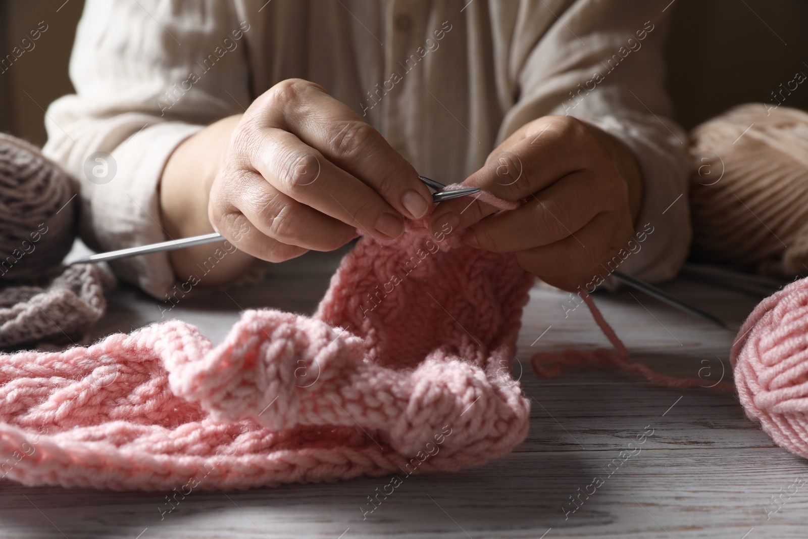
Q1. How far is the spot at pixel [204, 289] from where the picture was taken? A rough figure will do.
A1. About 28 inches.

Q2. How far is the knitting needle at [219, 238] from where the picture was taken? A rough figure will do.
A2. About 22 inches.

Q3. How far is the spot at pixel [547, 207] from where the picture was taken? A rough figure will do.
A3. About 21 inches.

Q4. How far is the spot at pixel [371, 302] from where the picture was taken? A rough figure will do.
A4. About 21 inches.

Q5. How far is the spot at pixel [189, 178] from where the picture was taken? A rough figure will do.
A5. About 26 inches.

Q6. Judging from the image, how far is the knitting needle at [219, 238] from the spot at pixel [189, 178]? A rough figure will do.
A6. About 5 inches apart.

